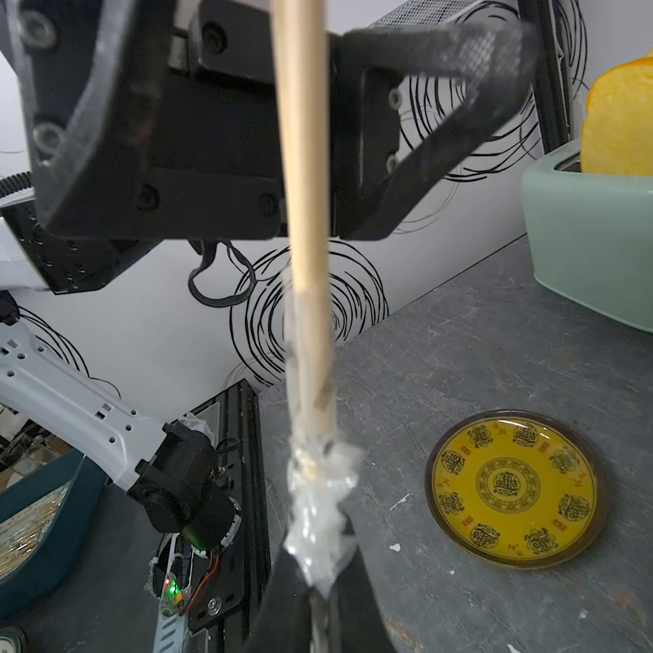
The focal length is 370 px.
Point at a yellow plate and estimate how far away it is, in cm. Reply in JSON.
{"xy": [513, 474], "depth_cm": 35.1}
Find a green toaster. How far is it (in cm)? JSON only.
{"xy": [648, 248], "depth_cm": 34.1}
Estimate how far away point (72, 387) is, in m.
0.366
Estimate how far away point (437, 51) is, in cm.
9.3
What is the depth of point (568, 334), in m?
0.452
